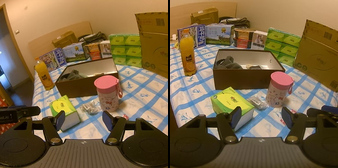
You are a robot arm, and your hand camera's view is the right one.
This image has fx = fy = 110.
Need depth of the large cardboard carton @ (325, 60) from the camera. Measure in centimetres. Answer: 57.4 cm
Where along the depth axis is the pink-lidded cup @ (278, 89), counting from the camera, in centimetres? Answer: 40.1 cm
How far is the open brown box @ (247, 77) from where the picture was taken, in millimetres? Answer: 477 mm
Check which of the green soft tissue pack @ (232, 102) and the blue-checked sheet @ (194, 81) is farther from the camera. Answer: The blue-checked sheet
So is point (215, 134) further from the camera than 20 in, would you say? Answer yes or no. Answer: No
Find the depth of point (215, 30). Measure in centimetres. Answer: 89.2 cm
